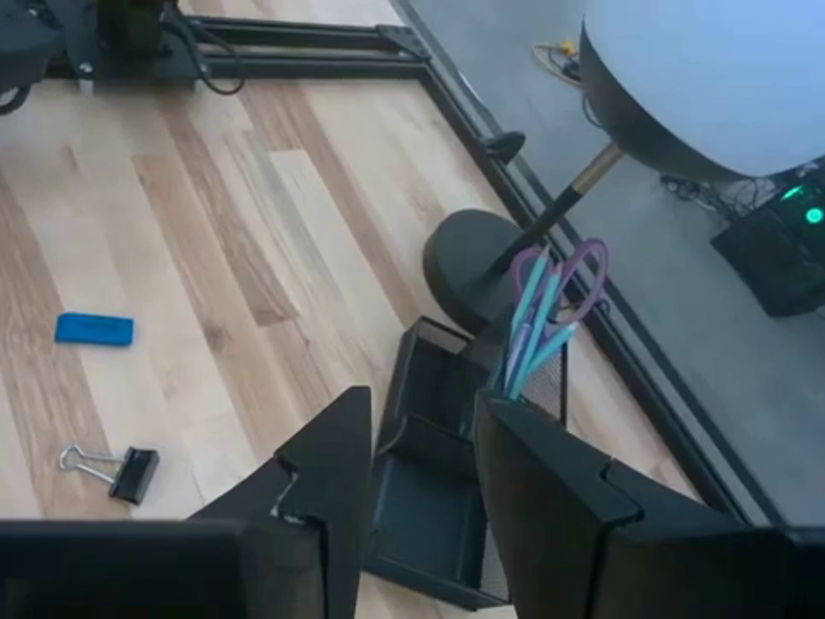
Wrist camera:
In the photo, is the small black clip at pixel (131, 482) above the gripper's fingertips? no
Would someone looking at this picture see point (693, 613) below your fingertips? yes
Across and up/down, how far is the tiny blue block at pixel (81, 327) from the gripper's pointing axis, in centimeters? 21.5 cm left and 8.9 cm down
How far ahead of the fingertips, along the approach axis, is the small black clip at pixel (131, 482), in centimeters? ~19.7 cm
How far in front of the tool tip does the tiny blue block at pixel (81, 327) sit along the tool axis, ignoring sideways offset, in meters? ~0.266 m
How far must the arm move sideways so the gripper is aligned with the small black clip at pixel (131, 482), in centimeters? 16.4 cm left
